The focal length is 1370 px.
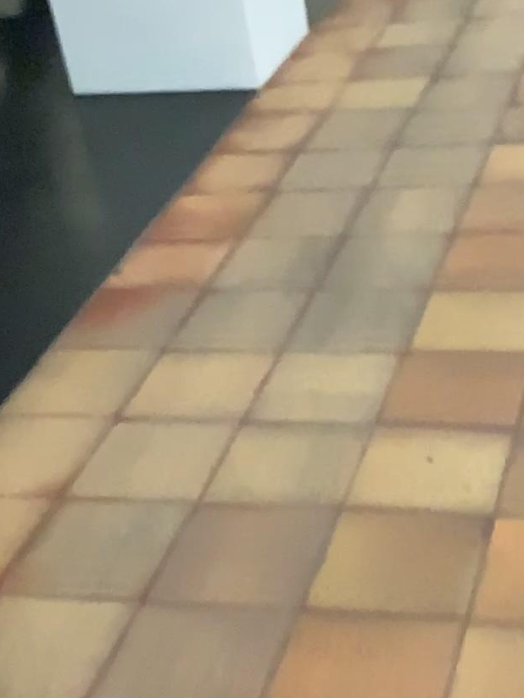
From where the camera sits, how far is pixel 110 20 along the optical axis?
158 inches

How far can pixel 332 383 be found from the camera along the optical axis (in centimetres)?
252

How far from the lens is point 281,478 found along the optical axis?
89.8 inches

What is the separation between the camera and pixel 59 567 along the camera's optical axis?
7.13 feet

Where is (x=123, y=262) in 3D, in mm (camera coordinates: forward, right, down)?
(3126, -307, -192)

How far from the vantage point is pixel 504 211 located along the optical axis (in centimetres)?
304

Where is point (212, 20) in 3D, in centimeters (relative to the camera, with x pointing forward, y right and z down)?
(390, -13, -90)

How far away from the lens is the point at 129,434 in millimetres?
2481

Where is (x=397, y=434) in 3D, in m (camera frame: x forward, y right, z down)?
(2.34, 0.23, 0.15)

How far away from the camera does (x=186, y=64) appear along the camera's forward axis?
157 inches

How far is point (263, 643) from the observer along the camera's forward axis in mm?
1932

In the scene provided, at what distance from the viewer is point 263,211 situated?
326 centimetres
